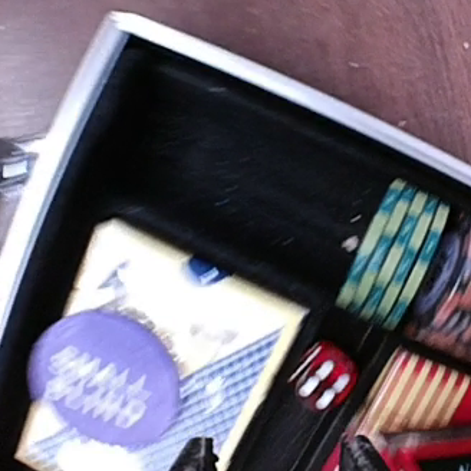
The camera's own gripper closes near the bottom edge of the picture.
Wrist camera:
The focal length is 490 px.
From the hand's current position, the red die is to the right.
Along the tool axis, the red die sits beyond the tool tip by 1.8 in.
